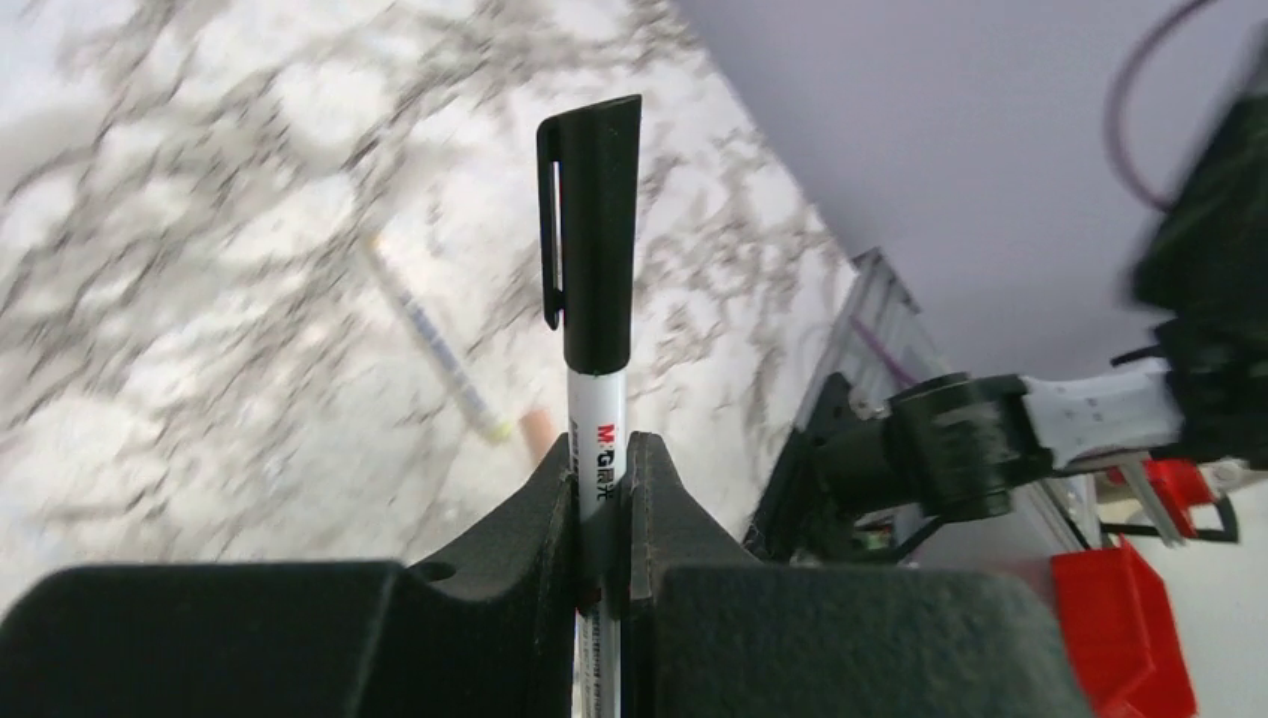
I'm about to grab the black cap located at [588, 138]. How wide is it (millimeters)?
14
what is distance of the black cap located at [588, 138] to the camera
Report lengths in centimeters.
8.6
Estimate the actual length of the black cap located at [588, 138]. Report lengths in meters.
0.039
